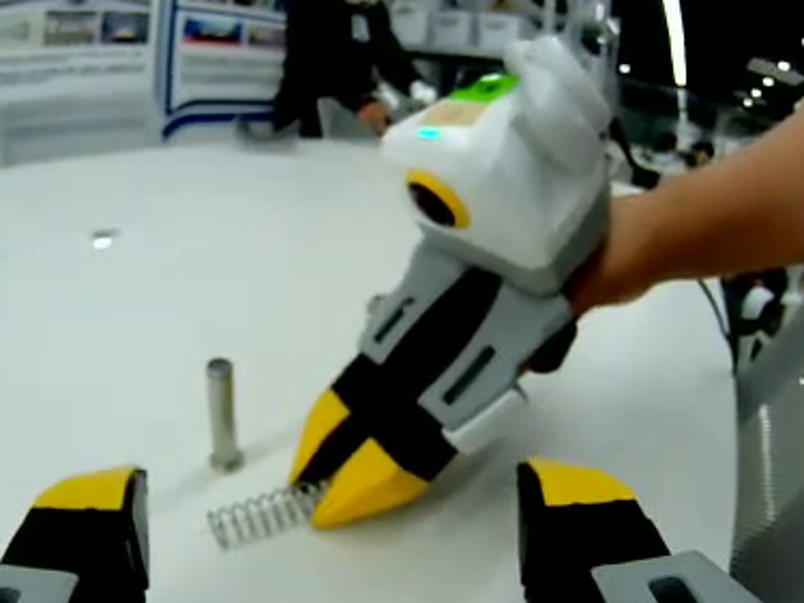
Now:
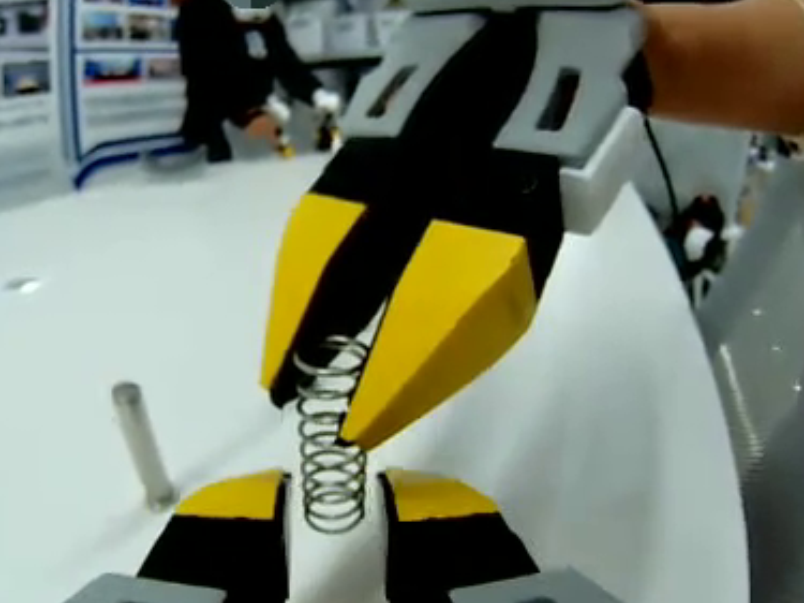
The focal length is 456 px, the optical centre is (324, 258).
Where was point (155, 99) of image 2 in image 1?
[253, 65]
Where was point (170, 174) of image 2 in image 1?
[263, 144]
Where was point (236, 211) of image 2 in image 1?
[324, 194]
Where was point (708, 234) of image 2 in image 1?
[769, 296]
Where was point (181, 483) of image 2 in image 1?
[249, 452]
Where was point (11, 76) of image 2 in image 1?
[110, 24]
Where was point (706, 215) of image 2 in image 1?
[770, 278]
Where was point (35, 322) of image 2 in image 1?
[120, 275]
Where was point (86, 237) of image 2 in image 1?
[175, 196]
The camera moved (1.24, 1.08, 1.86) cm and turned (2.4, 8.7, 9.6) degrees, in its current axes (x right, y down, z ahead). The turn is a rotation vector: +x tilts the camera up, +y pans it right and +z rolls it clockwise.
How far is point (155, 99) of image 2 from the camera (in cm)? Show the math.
Match in image 1: (253, 65)
Lens distortion: too large to triangulate
Estimated depth: about 243.9 cm
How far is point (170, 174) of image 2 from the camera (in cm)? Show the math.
Match in image 1: (263, 144)
Lens distortion: too large to triangulate
Estimated depth: about 101.0 cm
